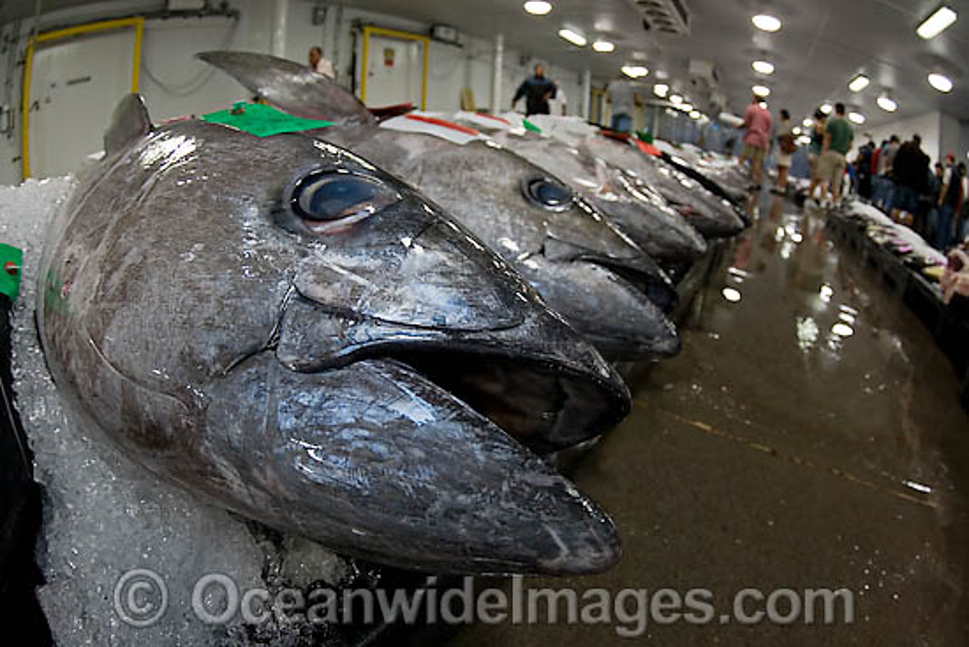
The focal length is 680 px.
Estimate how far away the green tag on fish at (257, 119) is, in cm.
125.4
